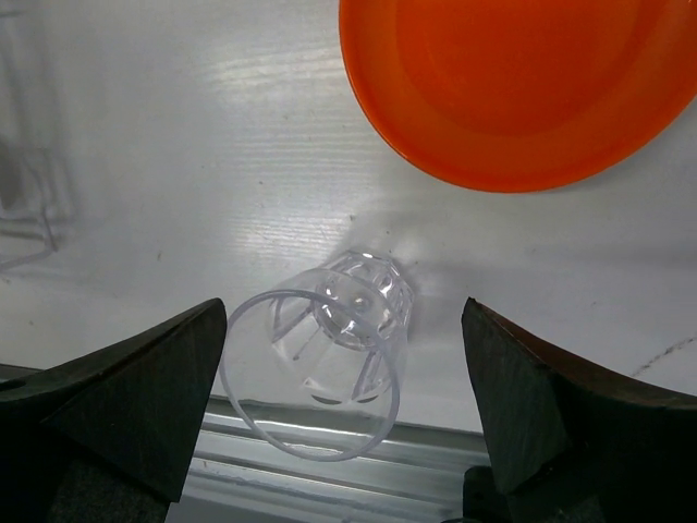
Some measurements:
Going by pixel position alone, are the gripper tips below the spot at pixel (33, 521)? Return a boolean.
False
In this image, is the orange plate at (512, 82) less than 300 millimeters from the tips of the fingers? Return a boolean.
True
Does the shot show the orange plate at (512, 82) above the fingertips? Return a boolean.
True
